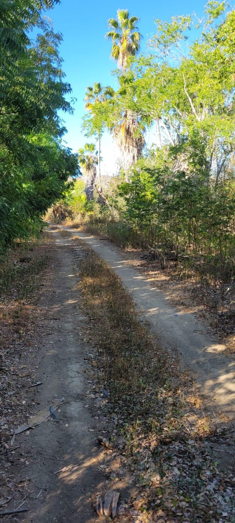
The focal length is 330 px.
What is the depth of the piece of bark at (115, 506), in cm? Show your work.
Opposite edges: (117, 491), (112, 518)
Physical span ≈ 21.8 cm
Apparent span = √((117 - 112)² + (518 - 491)²) = 27 px
Depth = focal length · physical span / apparent span = 330 · 21.8 / 27 = 266.4 cm
